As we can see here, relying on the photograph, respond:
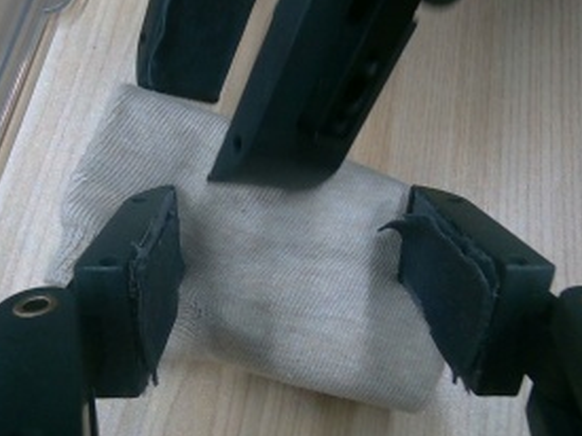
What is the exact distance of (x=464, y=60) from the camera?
14.9 cm

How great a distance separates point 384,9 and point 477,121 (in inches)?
3.00

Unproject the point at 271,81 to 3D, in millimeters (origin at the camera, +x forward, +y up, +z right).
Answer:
(87, 26, -4)

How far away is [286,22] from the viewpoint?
0.08 m

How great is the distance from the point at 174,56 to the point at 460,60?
0.09 metres

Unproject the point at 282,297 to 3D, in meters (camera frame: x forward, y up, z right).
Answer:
(0.099, -0.017, -0.002)

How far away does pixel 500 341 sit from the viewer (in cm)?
7.4

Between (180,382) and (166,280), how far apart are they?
1.80 inches

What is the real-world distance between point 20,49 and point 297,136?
0.12 meters

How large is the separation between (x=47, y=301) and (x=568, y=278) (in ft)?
0.41

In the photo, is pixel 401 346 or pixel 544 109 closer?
pixel 401 346

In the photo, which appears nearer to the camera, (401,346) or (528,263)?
(528,263)

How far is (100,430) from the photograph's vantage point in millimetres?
111

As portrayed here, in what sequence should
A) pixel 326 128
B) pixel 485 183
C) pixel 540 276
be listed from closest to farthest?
pixel 540 276 → pixel 326 128 → pixel 485 183

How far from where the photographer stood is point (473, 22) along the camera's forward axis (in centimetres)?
15.4

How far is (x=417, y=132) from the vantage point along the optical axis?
0.461 feet

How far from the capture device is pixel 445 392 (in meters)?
0.12

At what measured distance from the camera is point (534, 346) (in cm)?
7.4

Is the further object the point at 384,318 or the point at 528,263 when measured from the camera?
the point at 384,318

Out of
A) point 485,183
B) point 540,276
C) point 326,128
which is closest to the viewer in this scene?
point 540,276

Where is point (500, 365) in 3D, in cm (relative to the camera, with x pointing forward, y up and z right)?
(7.6, -2.4, 3.4)

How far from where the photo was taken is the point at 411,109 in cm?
14.3
